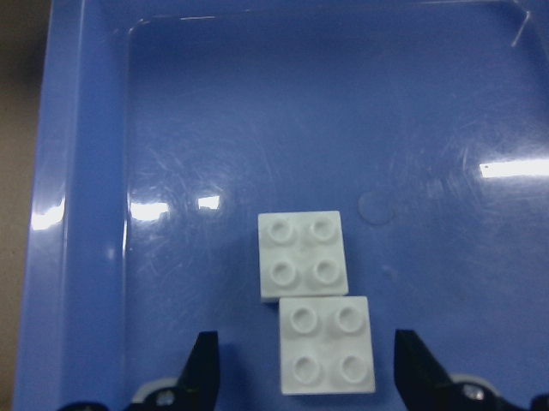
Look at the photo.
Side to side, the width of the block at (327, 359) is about 3.1 centimeters.
